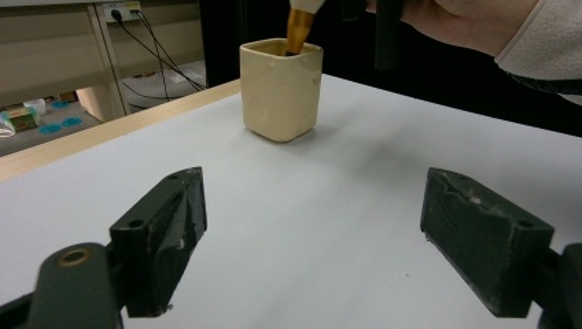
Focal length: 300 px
Question: Please estimate how far point (347, 226) lies from the orange-tipped stick at pixel (297, 32). [centimeters] Digits only.
Answer: 22.2

Question: Check which of point (401, 230) and point (560, 177) is farther from the camera.
Answer: point (560, 177)

Question: Give me the depth of the orange-tipped stick at pixel (297, 32). [centimeters] Digits only.
Answer: 33.7

Question: If I'm looking through this camera, how far away is point (347, 226)? [centimeters] Digits only.
Answer: 27.3

Question: From point (481, 169), how far is point (560, 177)? [centimeters] Digits only.
Answer: 9.6

Question: In this picture, how far from the camera is point (360, 88)? [centimeters] Digits only.
Answer: 58.7

